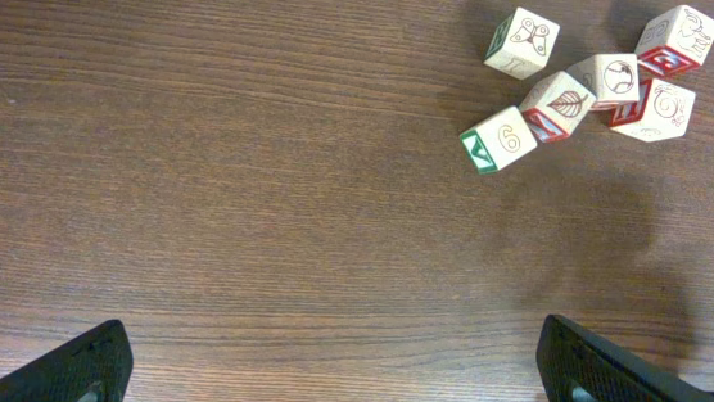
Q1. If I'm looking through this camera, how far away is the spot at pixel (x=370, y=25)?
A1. 28.3 cm.

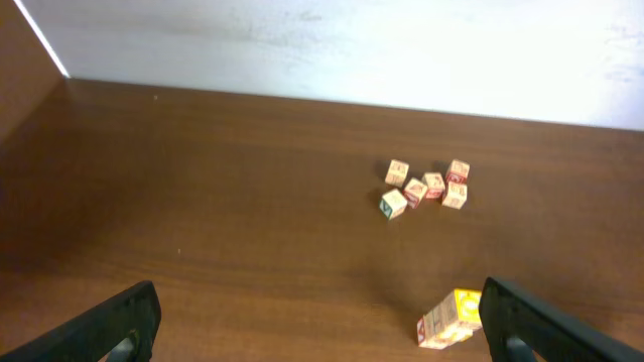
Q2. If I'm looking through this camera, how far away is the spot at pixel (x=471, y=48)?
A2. 59.6 cm.

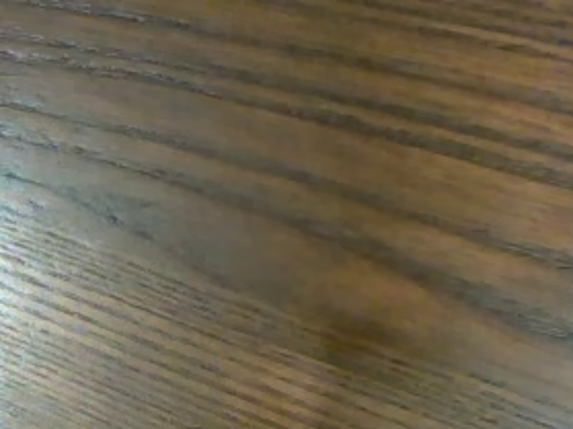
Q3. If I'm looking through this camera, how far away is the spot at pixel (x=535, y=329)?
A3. 9.5 cm.

